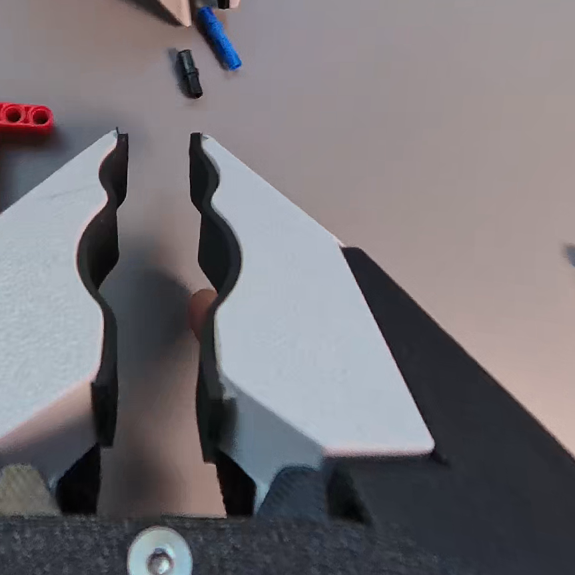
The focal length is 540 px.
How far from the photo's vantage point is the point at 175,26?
0.550 feet

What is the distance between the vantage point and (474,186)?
0.200 meters

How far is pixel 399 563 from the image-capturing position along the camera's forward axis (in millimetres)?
59

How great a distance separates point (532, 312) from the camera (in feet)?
0.658

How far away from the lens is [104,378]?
72 millimetres

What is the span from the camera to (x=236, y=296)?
0.086m

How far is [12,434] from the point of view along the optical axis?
6.2cm

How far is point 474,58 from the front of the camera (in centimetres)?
20.9

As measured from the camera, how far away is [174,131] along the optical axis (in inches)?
6.43
